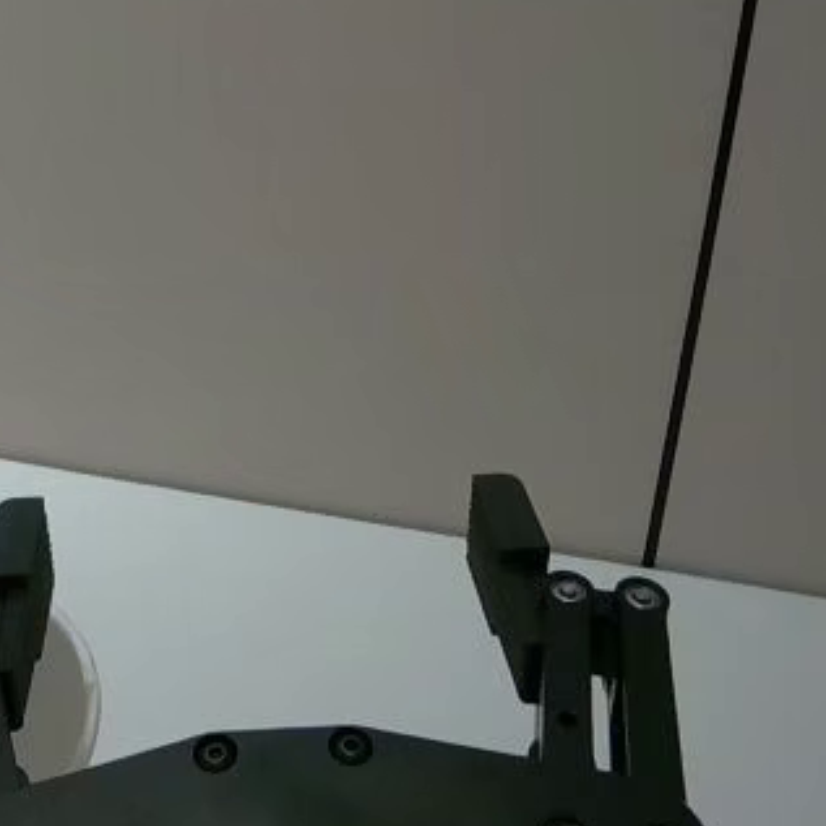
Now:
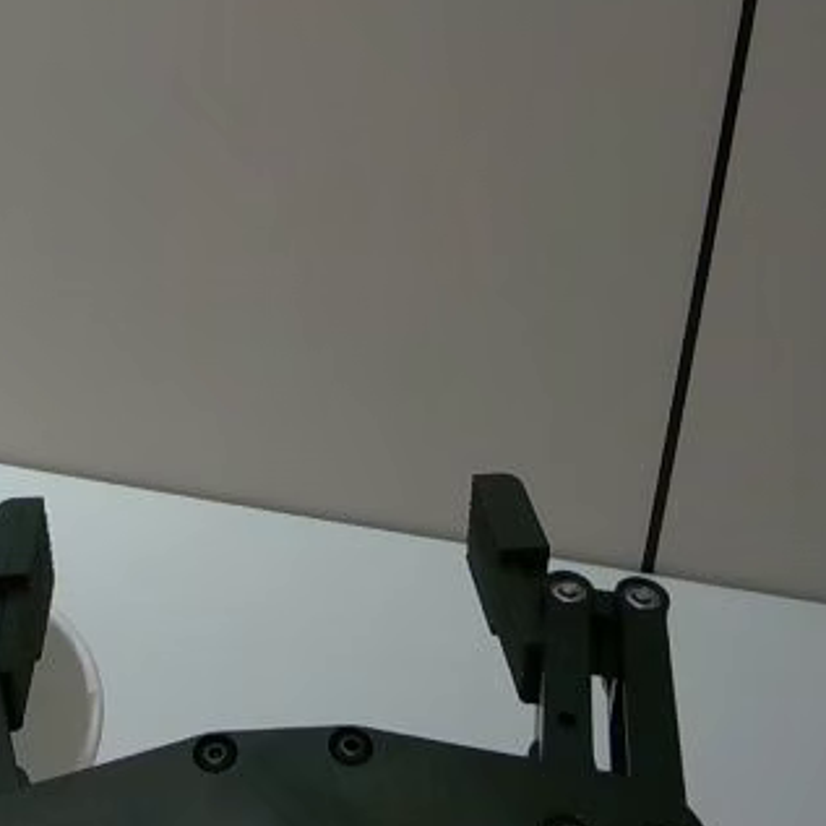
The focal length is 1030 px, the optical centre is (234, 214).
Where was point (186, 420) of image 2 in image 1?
[185, 417]
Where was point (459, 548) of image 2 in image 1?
[460, 544]
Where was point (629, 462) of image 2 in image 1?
[628, 459]
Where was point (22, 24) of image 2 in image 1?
[22, 19]
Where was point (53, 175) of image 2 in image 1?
[53, 171]
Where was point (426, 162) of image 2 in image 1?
[426, 159]
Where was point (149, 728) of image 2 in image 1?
[148, 724]
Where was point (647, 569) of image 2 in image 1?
[648, 564]
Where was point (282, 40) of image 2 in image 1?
[283, 36]
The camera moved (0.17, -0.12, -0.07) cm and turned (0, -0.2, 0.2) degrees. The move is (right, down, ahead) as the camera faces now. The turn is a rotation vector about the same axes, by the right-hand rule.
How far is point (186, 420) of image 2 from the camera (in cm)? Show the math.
Same point in image 1: (185, 417)
Lens distortion: small
With the camera's turn undone = (185, 417) rotated by (0, 0.2, -0.2) degrees = (189, 417)
Shift in x = 189 − 186 = 3 px, too small to triangulate
Depth by eye ≈ 43.9 cm
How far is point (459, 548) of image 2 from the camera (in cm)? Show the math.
Same point in image 1: (460, 544)
Lens distortion: small
With the camera's turn undone = (460, 544) rotated by (0, 0.2, -0.2) degrees = (465, 543)
Shift in x = 465 − 459 = 6 px, too small to triangulate
Depth by eye ≈ 39.7 cm
